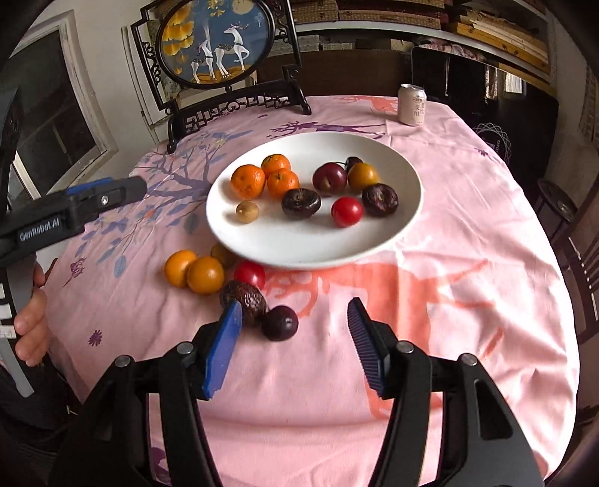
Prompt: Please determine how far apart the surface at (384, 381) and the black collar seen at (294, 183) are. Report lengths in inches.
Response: no black collar in this image

